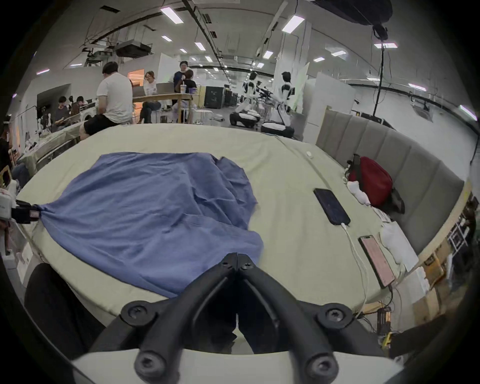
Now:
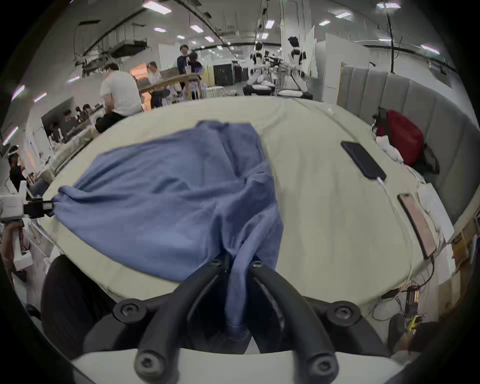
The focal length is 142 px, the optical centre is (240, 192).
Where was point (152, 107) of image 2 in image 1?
[141, 119]
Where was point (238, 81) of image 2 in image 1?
[225, 106]
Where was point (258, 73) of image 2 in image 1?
[246, 101]
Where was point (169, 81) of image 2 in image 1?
[163, 96]
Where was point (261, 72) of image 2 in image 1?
[250, 101]
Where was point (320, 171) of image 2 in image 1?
[293, 218]
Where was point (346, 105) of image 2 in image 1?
[324, 145]
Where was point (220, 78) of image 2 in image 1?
[210, 100]
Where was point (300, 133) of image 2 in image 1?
[280, 179]
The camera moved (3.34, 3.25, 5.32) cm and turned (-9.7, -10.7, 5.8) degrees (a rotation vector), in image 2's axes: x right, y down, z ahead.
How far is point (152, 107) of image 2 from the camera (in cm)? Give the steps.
Match in image 1: (141, 119)
Lens distortion: too large to triangulate
Estimated depth ≈ 208.4 cm
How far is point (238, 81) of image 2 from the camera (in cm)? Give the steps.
Match in image 1: (225, 106)
Lens distortion: too large to triangulate
Estimated depth ≈ 589.1 cm
